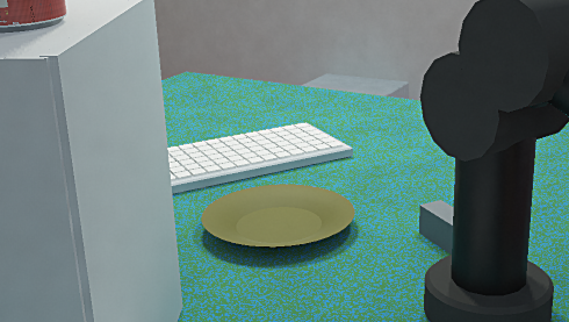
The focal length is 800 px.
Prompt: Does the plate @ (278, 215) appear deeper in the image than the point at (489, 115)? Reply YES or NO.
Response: YES

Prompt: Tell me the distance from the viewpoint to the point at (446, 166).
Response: About 1007 mm from the camera.

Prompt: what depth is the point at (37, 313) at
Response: Estimated at 467 mm.

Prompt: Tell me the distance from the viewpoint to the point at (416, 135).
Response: I'd estimate 1128 mm.

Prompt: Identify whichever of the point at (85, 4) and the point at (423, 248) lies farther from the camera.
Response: Looks like the point at (423, 248).

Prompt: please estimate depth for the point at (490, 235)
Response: The camera is 617 mm from the point at (490, 235).

